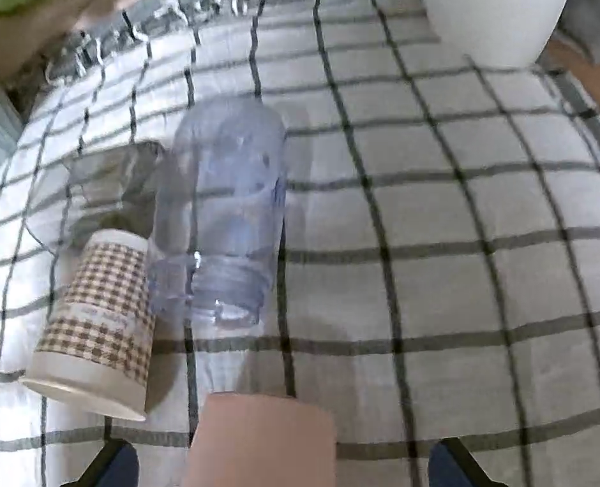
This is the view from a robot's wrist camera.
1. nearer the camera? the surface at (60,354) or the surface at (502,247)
surface at (60,354)
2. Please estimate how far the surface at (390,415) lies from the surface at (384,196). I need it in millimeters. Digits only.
130
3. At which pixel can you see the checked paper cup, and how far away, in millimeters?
(97,319), 171 mm
